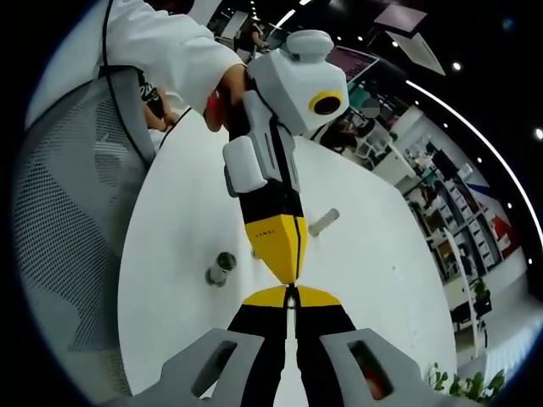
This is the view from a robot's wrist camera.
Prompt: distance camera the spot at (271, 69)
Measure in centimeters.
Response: About 10 cm

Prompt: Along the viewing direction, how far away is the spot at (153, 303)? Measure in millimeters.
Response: About 139 mm

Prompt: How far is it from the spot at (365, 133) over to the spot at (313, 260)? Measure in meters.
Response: About 2.37 m

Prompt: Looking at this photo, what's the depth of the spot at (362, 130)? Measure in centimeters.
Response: About 209 cm

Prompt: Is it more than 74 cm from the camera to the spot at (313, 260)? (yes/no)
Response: No

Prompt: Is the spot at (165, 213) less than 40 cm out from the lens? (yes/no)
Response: Yes

